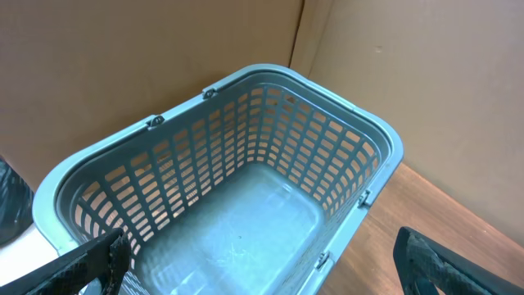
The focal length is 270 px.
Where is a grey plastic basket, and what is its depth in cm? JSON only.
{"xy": [237, 183], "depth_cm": 61.6}
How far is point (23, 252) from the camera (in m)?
1.20
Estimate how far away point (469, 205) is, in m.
0.70
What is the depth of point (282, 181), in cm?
63.0
